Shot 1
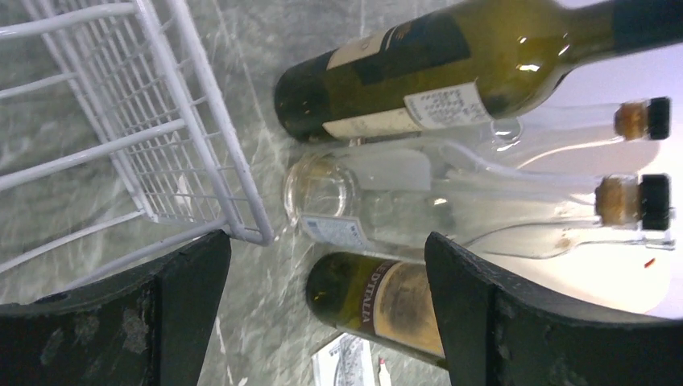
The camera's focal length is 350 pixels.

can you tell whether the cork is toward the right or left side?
right

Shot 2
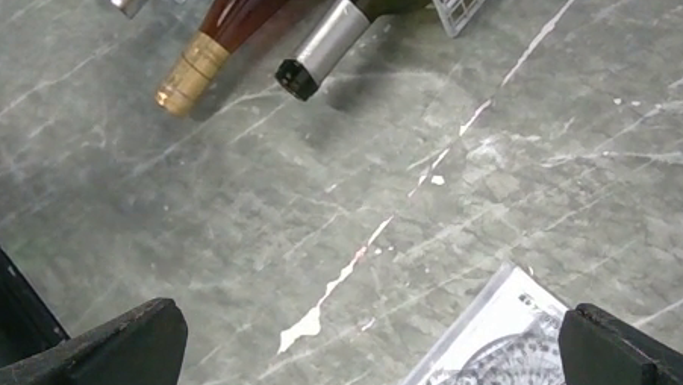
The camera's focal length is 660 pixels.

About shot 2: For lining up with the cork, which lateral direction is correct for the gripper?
left

